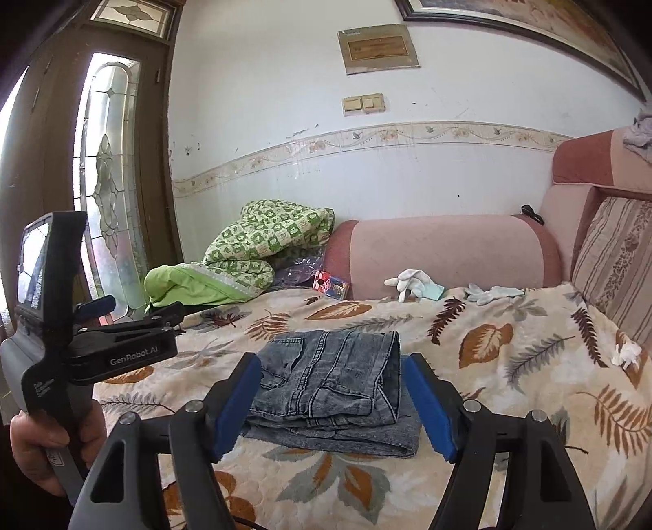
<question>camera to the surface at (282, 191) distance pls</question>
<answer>103.2 cm</answer>
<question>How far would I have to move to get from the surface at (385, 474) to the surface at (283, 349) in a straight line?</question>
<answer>25.6 cm</answer>
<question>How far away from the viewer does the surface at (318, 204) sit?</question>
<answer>100.8 cm</answer>
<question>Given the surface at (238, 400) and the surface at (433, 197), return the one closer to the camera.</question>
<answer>The surface at (238, 400)</answer>
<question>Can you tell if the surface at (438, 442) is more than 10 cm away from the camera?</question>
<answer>No</answer>
